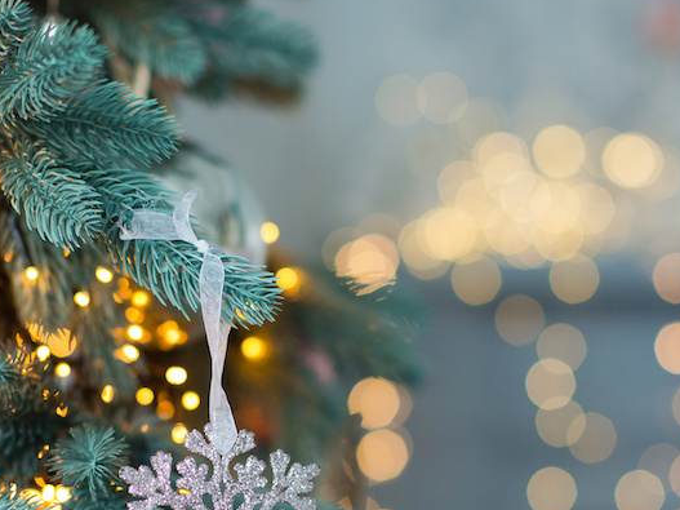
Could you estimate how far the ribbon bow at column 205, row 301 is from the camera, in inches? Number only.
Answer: 18.0
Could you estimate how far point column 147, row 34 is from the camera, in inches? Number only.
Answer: 25.3
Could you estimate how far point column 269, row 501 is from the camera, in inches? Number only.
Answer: 19.1
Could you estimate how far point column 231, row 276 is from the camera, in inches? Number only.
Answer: 17.8
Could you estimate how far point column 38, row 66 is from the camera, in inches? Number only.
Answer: 17.9
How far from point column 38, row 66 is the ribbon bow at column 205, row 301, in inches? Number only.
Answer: 4.7
